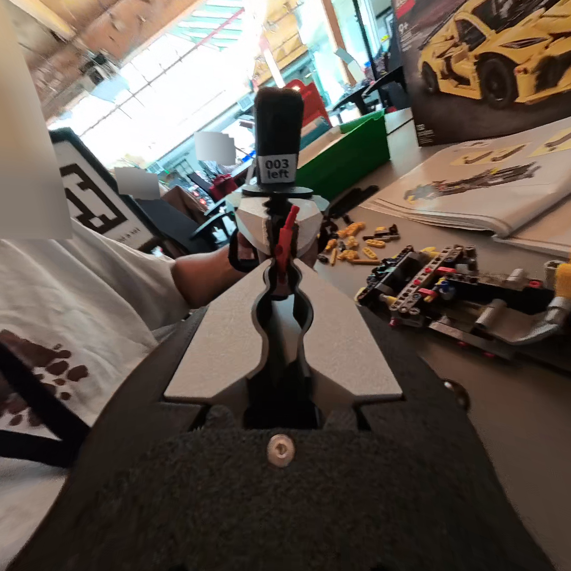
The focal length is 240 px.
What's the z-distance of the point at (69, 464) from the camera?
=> About 7 inches
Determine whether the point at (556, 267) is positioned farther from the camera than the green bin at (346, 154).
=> Nope
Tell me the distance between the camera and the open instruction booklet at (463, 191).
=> About 12 inches
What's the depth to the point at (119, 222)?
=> About 23 inches
